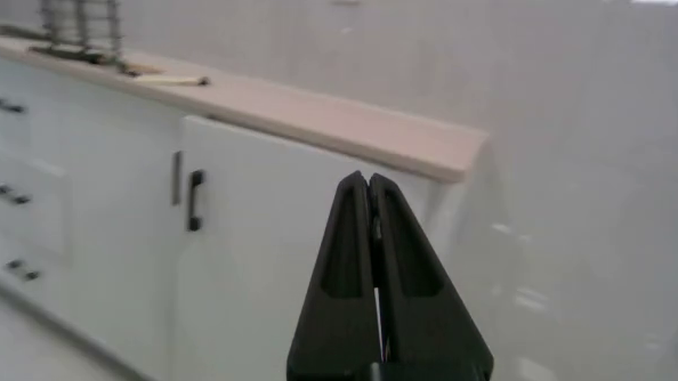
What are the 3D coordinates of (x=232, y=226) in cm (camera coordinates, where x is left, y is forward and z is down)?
(19.5, 67.5, 6.6)

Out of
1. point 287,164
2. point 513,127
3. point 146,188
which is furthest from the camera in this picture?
point 513,127

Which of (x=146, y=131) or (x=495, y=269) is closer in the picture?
(x=146, y=131)

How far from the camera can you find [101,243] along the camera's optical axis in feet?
2.970

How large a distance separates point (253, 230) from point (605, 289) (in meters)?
0.936

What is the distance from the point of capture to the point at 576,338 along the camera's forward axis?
1031mm

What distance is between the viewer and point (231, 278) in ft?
2.327

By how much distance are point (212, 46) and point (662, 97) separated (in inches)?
52.58

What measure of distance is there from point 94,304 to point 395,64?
3.506 feet

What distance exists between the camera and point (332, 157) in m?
0.549

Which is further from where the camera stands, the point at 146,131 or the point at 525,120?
the point at 525,120

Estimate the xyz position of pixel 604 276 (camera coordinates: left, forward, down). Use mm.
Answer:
(-702, 966, 228)

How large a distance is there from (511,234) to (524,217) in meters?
0.061

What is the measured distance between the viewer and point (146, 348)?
0.921m

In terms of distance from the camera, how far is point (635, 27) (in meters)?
0.829

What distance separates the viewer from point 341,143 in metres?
0.538

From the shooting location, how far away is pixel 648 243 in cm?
90.5

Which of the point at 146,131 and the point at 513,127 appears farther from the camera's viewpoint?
the point at 513,127

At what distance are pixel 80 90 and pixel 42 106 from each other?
190 mm

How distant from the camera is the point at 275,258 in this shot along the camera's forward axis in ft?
2.100

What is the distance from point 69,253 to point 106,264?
6.98 inches

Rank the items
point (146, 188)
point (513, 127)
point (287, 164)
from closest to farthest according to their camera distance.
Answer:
1. point (287, 164)
2. point (146, 188)
3. point (513, 127)

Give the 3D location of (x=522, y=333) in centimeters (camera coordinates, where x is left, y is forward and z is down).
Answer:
(-54.8, 109.6, 43.0)
